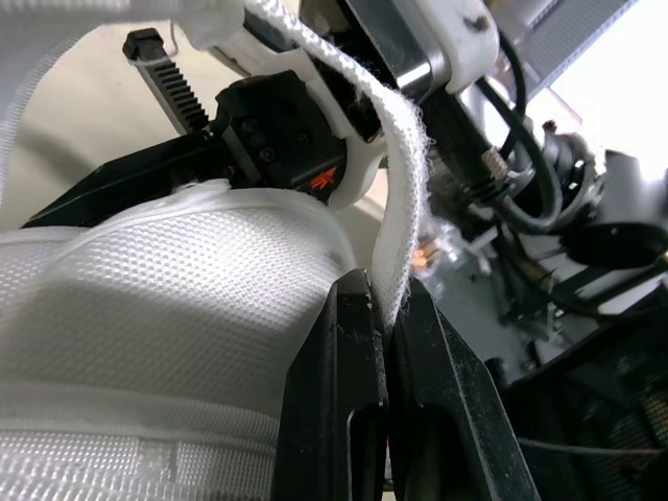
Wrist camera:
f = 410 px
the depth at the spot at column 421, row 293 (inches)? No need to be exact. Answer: about 3 inches
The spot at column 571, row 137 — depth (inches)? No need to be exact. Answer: about 9 inches
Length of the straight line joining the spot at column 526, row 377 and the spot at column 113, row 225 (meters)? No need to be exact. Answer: about 0.58 meters
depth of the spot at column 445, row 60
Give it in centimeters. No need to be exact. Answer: about 9 centimeters
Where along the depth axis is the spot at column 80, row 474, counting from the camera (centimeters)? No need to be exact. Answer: about 7 centimeters
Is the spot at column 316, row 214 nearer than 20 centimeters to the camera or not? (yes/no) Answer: yes
